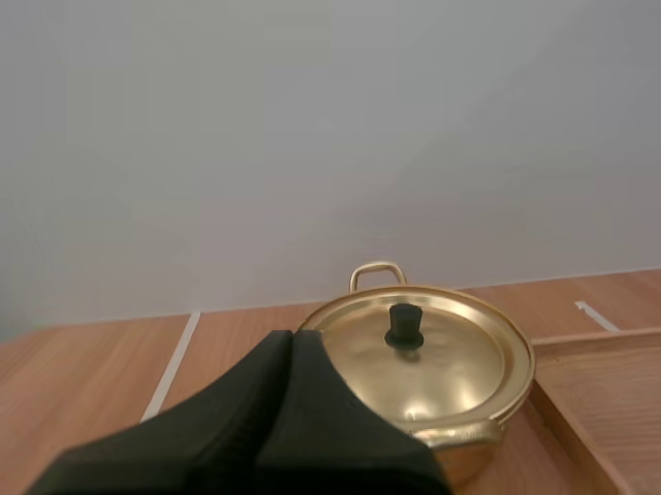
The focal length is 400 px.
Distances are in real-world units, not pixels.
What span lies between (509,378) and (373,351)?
3.45 inches

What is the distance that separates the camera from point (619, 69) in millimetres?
410

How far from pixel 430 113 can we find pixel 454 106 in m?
0.026

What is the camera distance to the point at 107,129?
397 millimetres

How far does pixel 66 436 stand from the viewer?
0.319 metres

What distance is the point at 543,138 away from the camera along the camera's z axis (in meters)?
0.435

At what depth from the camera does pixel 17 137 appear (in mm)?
393

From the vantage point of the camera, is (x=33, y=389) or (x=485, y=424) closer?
(x=485, y=424)

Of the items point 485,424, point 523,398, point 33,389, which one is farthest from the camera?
point 33,389

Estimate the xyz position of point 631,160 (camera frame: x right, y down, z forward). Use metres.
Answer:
(0.335, -0.099, 0.454)

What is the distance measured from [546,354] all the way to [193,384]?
12.65 inches

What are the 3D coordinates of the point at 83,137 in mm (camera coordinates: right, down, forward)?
(-255, -109, 399)

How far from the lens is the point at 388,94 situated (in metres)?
0.403

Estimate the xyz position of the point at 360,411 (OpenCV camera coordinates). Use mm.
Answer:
(4, 30, 74)

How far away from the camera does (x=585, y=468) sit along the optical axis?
0.255 m

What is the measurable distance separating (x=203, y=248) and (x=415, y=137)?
265 millimetres

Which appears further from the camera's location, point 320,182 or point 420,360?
point 320,182

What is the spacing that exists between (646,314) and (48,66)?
644 mm

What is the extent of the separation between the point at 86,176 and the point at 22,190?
0.228 ft

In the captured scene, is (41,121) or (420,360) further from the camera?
(41,121)

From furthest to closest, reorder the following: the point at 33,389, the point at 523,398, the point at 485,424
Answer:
the point at 33,389 > the point at 523,398 > the point at 485,424

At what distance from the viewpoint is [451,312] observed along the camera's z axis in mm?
330

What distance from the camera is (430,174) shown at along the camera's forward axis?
0.442 metres
